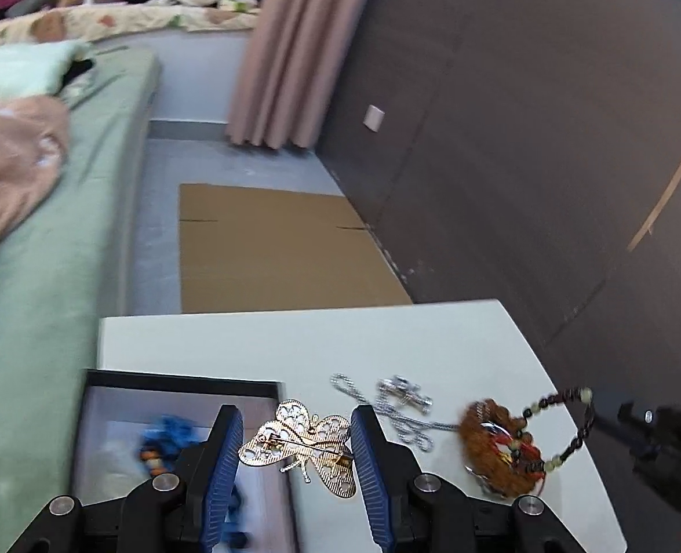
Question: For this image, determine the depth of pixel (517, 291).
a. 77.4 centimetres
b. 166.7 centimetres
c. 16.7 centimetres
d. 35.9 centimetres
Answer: a

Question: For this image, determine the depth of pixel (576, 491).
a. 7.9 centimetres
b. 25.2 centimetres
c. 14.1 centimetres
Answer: b

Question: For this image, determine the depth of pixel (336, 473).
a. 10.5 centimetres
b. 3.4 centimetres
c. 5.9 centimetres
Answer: a

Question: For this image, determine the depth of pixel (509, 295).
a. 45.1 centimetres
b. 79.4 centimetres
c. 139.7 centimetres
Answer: b

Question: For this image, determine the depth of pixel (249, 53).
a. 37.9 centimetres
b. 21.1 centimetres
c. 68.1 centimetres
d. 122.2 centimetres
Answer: d

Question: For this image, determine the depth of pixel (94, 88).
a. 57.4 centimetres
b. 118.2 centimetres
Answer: a

